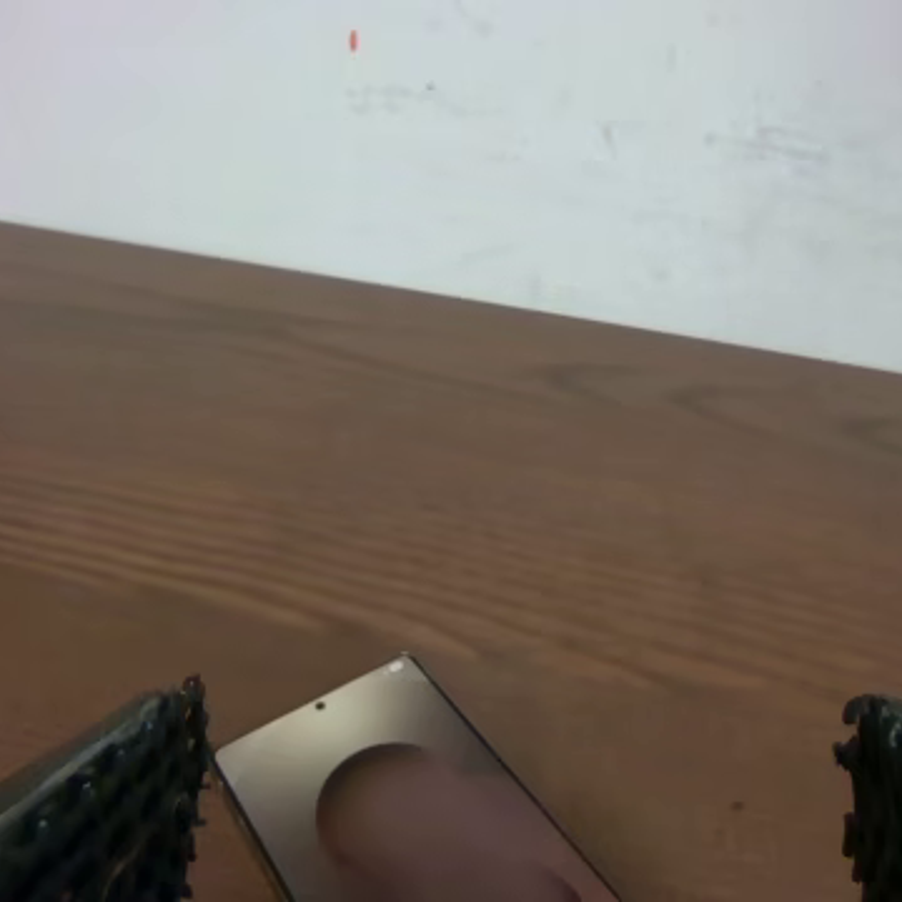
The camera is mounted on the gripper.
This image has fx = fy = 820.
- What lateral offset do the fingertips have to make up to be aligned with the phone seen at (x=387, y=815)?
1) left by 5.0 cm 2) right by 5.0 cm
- 1) left by 5.0 cm
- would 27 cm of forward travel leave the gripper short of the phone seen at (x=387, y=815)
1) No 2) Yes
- 1) No
